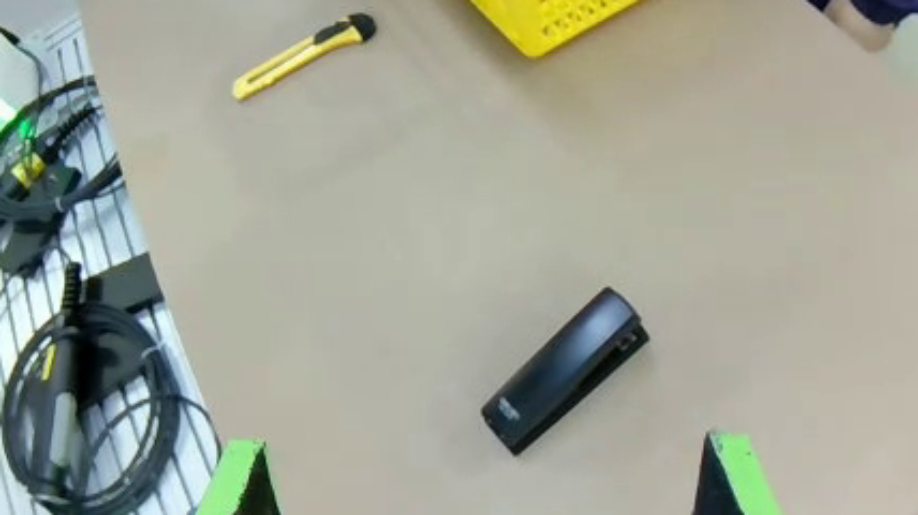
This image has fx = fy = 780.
(1) Length of the black stapler seen at 601,337?
Solution: 4.4 inches
